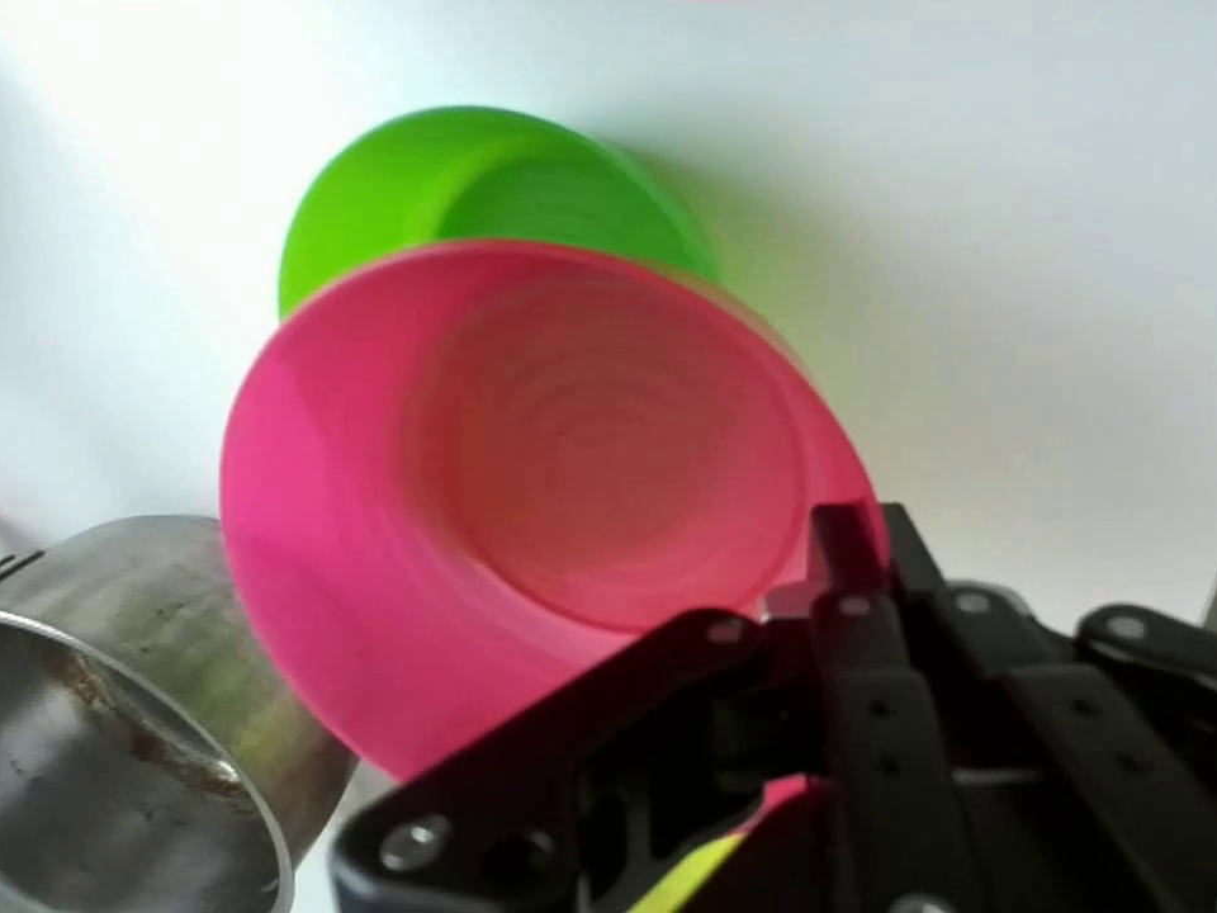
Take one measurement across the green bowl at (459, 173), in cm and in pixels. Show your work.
Real size: about 8.9 cm
Edge pixels: (295, 218), (665, 188)
Size in the image = sqrt((665 - 295)^2 + (218 - 188)^2) = 371 px
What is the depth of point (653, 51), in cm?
23.2
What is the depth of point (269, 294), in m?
0.288
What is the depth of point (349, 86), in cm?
25.3
